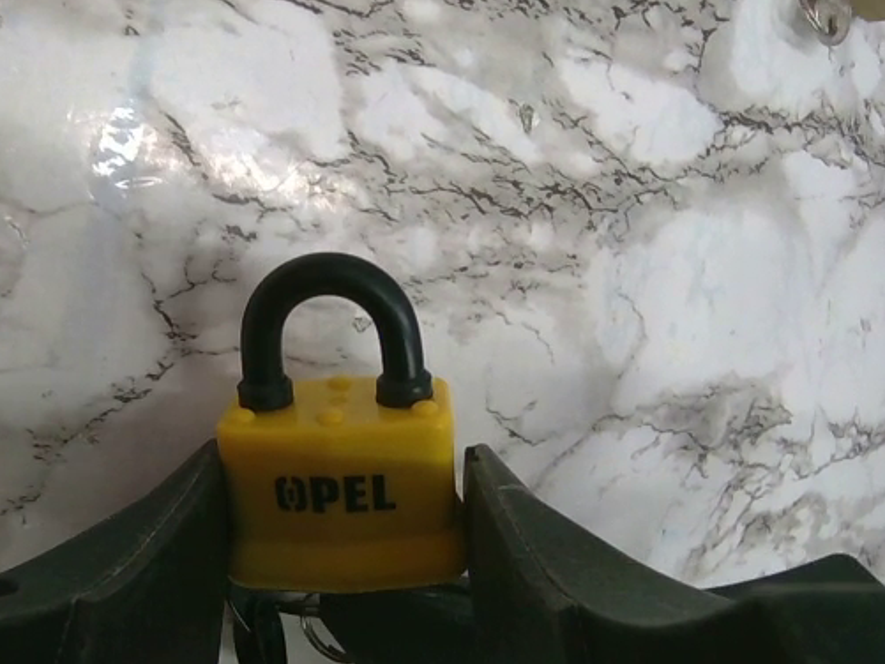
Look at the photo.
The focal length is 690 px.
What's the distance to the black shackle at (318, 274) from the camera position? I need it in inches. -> Approx. 4.8 inches.
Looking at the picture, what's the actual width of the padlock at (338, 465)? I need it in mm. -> Approx. 42 millimeters.
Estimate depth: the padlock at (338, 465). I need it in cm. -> Approx. 12.3 centimeters.
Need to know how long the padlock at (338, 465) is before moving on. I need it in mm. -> Approx. 63 millimeters.
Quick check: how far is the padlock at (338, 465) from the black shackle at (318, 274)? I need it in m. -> Approx. 0.034 meters.
